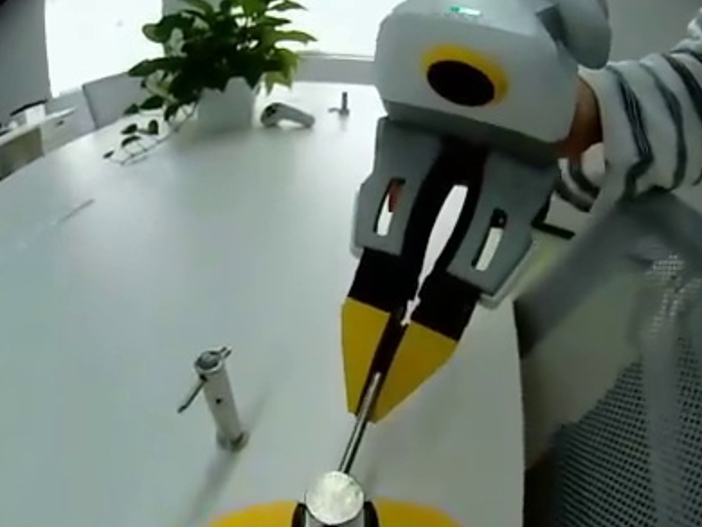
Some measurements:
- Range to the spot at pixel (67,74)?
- Approximately 108.5 inches.
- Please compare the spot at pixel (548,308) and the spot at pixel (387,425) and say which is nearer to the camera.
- The spot at pixel (387,425).
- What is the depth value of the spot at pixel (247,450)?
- Approximately 7.1 inches.
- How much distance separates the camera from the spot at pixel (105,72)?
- Approximately 106.3 inches.
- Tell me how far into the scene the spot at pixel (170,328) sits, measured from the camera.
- Approximately 10.1 inches.
